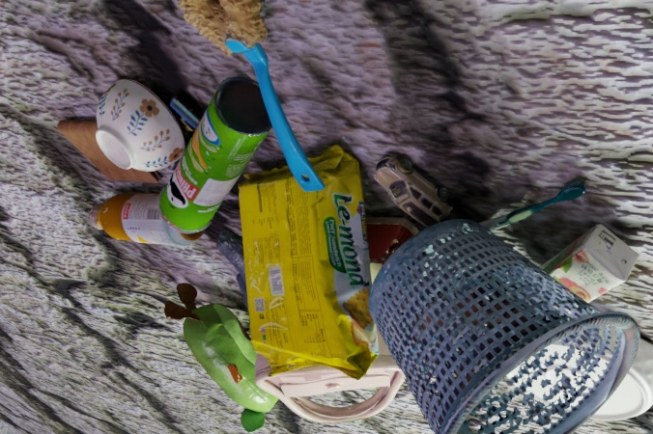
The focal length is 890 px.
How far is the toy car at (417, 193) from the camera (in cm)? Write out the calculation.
Opposite edges: (381, 158), (445, 219)
Actual size ≈ 9.2 cm
Size in pixels = sqrt((445 - 381)^2 + (219 - 158)^2) = 88 px
Distance from the camera = focal length * actual size / size in pixels = 890 * 9.2 / 88 = 93.0 cm
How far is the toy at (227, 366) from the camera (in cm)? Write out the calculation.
Opposite edges: (180, 284), (266, 412)
Actual size ≈ 23.6 cm
Size in pixels = sqrt((266 - 180)^2 + (412 - 284)^2) = 154 px
Distance from the camera = focal length * actual size / size in pixels = 890 * 23.6 / 154 = 136.4 cm
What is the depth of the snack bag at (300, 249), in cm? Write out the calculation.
Opposite edges: (331, 146), (350, 376)
Actual size ≈ 25.5 cm
Size in pixels = sqrt((350 - 331)^2 + (376 - 146)^2) = 231 px
Distance from the camera = focal length * actual size / size in pixels = 890 * 25.5 / 231 = 98.2 cm
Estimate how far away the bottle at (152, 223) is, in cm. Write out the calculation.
Opposite edges: (93, 224), (202, 231)
Actual size ≈ 14.7 cm
Size in pixels = sqrt((202 - 93)^2 + (231 - 224)^2) = 109 px
Distance from the camera = focal length * actual size / size in pixels = 890 * 14.7 / 109 = 120.0 cm
